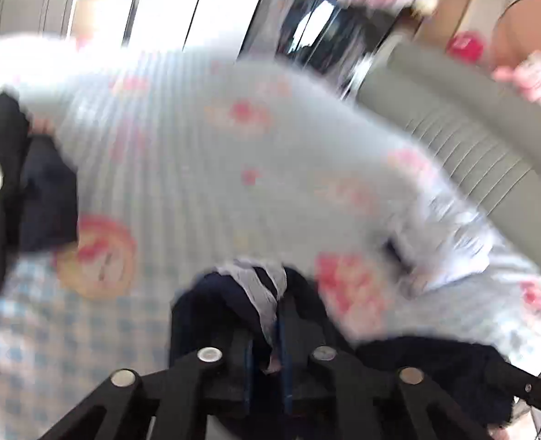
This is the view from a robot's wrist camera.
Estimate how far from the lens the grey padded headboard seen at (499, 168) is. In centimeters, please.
68.9 cm
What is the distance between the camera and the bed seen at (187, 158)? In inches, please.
20.7 in
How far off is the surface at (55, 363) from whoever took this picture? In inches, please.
7.3 in
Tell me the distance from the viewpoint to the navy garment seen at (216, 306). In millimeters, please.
106 mm
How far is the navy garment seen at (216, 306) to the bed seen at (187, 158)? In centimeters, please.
46.8 cm
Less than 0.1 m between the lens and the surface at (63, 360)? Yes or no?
no
